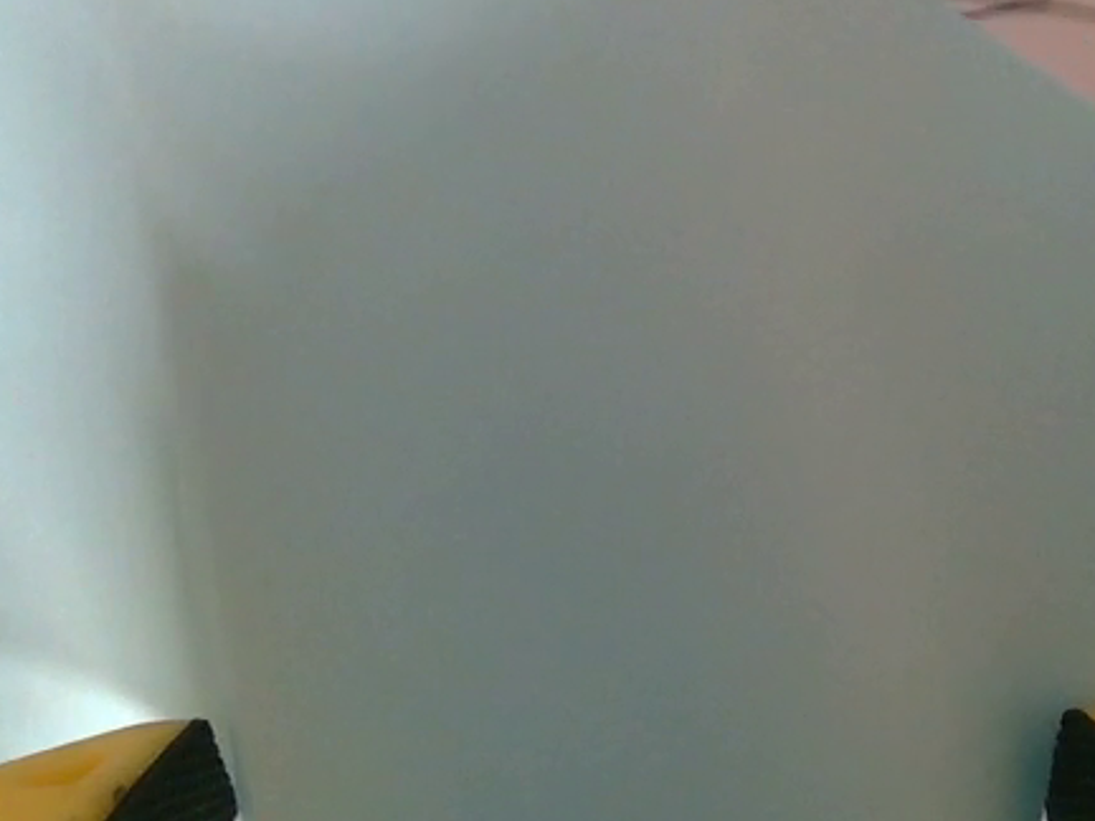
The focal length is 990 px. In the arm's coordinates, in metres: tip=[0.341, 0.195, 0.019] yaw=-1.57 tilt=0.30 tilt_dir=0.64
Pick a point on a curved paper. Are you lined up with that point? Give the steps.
Curved paper: pixel (622, 411)
Spot straight below the gripper: (652, 724)
Error right in the image ≈ -0.003 m
Error up in the image ≈ 0.032 m
Image right, in the arm's axes = (cos(yaw), sin(yaw)) = (cos(-1.57), sin(-1.57)) = (0.001, -1.000)
Image up, in the arm's axes = (-sin(yaw), cos(yaw)) = (1.000, 0.001)
Move = error right × image right + error up × image up = -0.003 × (0.001, -1.000) + 0.032 × (1.000, 0.001) = (0.032, 0.003) m
New position = tip + move = (0.341, 0.195) + (0.032, 0.003) = (0.373, 0.198) m
Length of the move = √(0.032² + 0.003²) = 0.032 m
Lined up (within 0.02 m)? 0.032 ≥ 0.02, so no
